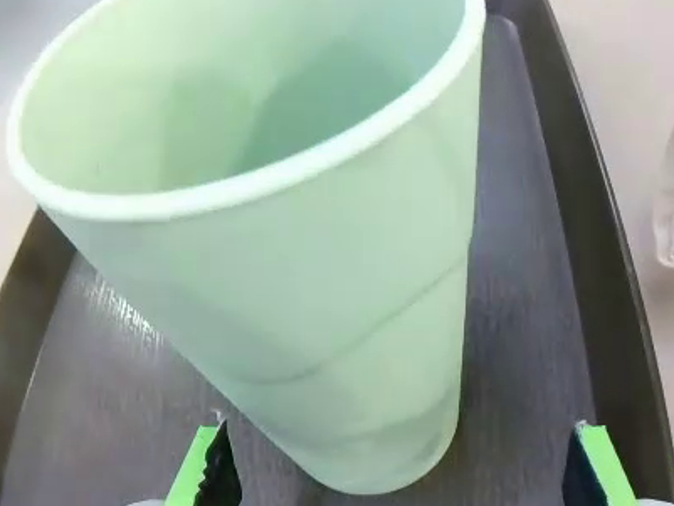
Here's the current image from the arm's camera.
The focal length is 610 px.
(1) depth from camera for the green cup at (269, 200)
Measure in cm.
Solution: 8 centimeters
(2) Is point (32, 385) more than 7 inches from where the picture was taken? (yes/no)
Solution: yes
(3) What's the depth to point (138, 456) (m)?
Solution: 0.23 meters
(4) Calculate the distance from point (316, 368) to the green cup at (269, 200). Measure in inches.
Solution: 2 inches
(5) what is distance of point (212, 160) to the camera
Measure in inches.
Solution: 6 inches
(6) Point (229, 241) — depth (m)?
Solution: 0.08 meters
